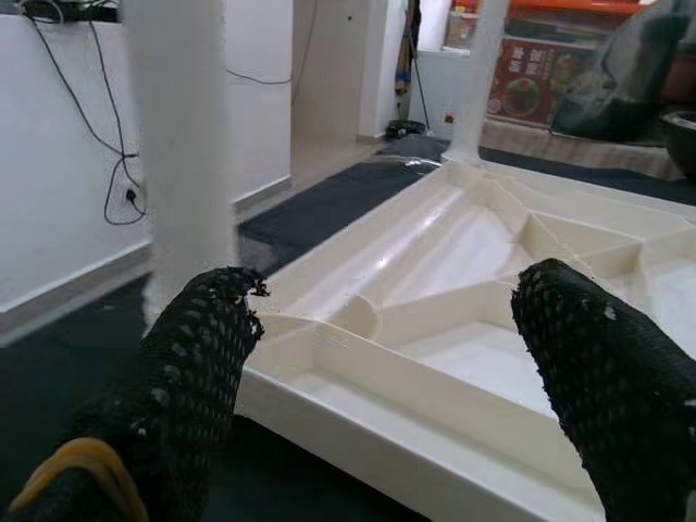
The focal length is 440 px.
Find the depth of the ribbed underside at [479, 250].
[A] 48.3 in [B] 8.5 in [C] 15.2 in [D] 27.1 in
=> C
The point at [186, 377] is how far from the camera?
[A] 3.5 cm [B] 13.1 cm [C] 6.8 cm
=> C
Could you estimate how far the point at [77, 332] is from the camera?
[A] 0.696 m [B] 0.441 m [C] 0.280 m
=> C
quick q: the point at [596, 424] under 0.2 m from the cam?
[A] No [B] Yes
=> B
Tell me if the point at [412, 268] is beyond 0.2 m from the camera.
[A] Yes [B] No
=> A
